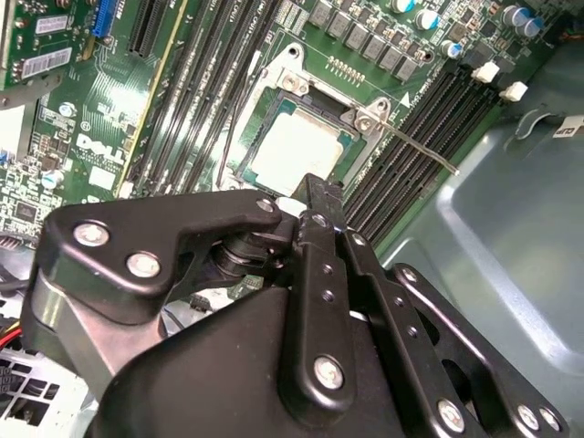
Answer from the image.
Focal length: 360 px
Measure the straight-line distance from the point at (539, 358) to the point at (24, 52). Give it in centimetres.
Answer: 21.5 centimetres
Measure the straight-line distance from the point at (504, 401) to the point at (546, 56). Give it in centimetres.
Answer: 18.6 centimetres
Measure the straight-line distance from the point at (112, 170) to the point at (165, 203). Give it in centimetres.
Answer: 14.5 centimetres
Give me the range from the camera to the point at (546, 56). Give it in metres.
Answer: 0.188 metres
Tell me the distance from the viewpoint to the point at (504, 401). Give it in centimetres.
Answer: 8.2 centimetres
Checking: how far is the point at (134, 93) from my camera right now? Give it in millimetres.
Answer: 189 millimetres
